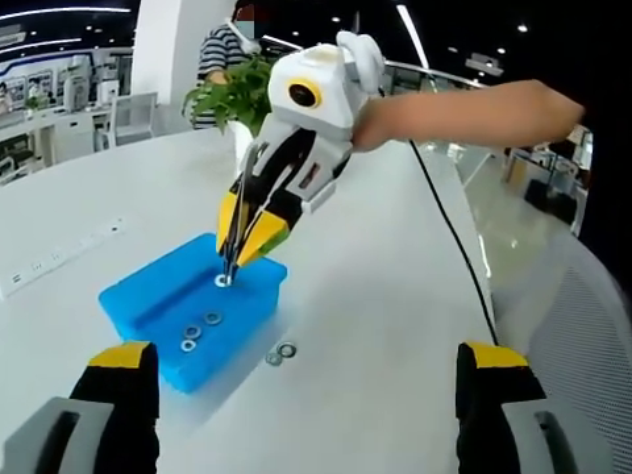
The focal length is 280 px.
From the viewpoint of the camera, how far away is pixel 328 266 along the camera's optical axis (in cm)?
39.8

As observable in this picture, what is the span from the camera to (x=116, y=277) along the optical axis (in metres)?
0.290

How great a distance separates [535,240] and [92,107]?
17.409ft

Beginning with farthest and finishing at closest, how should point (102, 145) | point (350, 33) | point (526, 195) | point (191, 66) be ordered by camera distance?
point (526, 195)
point (191, 66)
point (102, 145)
point (350, 33)

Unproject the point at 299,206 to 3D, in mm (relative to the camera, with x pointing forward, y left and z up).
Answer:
(209, 12, 23)

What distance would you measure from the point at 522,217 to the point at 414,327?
423.8 centimetres

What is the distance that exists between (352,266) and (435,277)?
135mm

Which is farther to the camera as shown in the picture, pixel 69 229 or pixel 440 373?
pixel 69 229

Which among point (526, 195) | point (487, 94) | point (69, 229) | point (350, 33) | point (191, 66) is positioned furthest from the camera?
point (526, 195)

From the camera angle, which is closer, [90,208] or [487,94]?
[487,94]

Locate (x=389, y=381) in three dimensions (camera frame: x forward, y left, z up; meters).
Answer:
(0.240, -0.072, -0.142)

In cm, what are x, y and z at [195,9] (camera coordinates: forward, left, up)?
(213.3, 134.6, 255.4)

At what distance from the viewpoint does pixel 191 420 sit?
17.3 centimetres

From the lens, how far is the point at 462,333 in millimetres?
303

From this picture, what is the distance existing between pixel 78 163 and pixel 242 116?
0.585m

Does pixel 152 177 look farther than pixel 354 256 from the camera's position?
Yes

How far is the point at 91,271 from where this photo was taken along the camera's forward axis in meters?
0.283

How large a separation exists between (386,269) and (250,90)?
1.660ft

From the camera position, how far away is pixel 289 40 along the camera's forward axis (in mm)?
4416

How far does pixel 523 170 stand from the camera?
398.2 centimetres

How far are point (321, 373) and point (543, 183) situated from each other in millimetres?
5411

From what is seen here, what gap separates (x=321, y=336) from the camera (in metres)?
0.283

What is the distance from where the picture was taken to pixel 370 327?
0.303m
